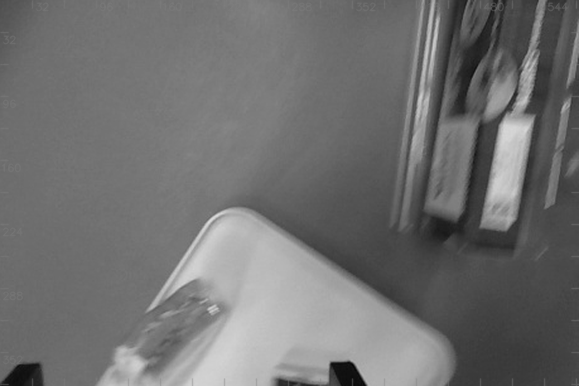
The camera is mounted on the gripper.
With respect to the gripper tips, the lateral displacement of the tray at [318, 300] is 100mm to the right.
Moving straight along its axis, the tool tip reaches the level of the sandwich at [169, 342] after 233mm.
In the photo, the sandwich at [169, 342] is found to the left of the gripper.
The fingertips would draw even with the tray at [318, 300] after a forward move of 295mm.
